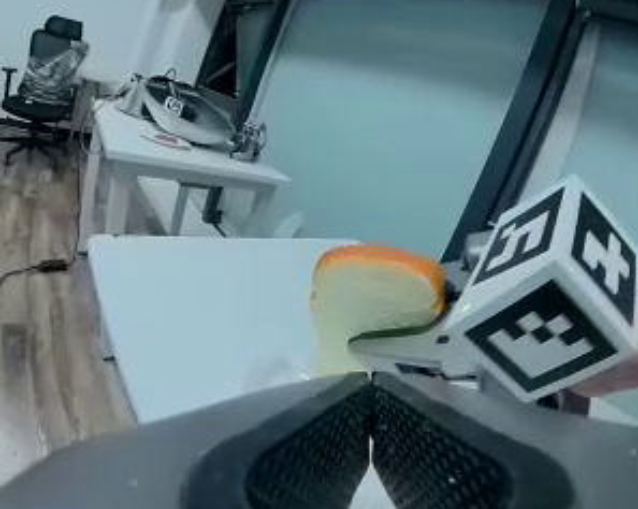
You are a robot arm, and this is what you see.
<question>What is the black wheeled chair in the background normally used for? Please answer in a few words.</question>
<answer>Sitting, typically at a desk.</answer>
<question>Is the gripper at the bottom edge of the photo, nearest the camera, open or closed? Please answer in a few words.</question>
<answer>It appears closed.</answer>
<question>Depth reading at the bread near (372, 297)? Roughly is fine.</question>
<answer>23 cm</answer>
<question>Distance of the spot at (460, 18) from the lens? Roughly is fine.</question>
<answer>97 cm</answer>
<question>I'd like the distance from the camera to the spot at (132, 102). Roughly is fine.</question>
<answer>115 cm</answer>
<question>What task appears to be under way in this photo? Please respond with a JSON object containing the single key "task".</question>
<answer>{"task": "handling a slice of bread above a white table with a second gripper"}</answer>
